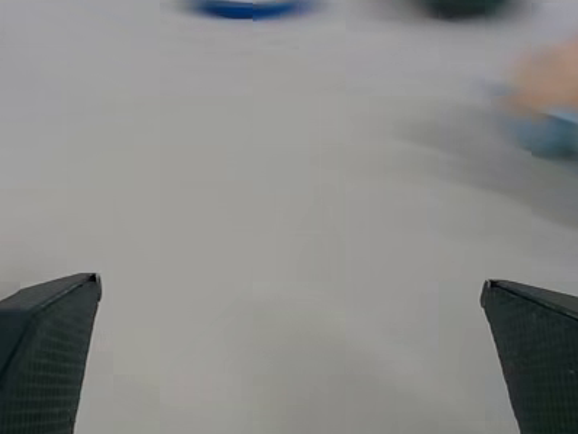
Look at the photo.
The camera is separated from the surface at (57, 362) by 3.0 inches.
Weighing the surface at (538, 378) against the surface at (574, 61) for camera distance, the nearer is the surface at (538, 378).
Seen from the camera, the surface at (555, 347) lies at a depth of 3.2 inches.
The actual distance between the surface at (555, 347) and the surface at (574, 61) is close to 9.7 inches.
